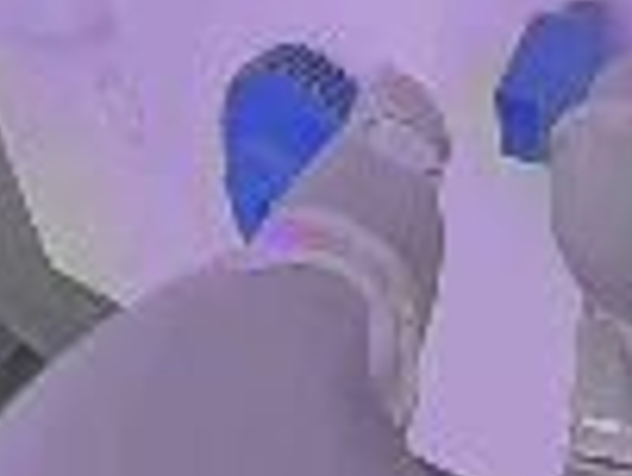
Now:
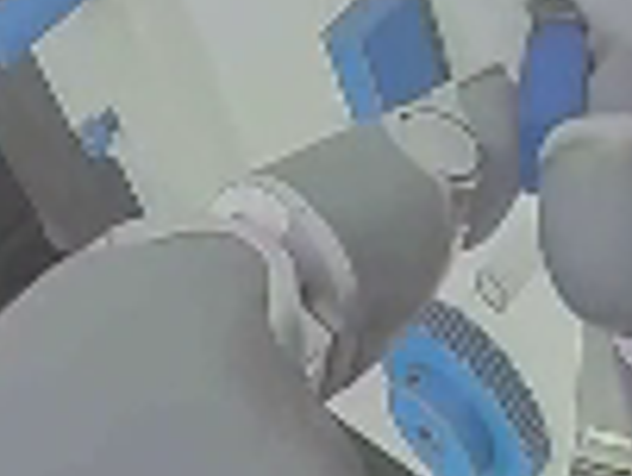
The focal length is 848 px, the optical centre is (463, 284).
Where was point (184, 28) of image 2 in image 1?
out of view
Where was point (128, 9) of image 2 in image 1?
out of view
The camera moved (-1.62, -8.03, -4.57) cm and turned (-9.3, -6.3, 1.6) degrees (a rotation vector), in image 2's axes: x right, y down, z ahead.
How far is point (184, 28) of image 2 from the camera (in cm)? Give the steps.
In image 1: out of view, so can't triangulate
Estimated depth ≈ 24.6 cm
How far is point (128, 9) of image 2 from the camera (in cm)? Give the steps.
In image 1: out of view, so can't triangulate
Estimated depth ≈ 24.9 cm
